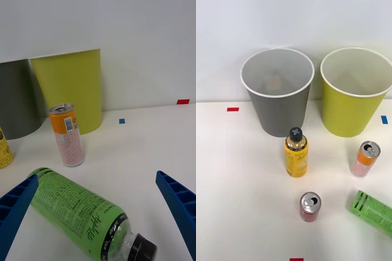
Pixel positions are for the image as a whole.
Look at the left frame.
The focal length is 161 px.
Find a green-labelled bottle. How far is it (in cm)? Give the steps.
Location: (81, 212)
Edges: (71, 240), (107, 200)
Size in pixels = sqrt((107 - 71)**2 + (240 - 200)**2) = 54 px
Physical size ~ 6.3 cm
Depth = focal length * physical size / size in pixels = 161 * 6.3 / 54 = 18.8 cm
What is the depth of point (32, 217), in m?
0.260
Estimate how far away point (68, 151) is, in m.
0.339
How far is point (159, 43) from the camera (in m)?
0.517
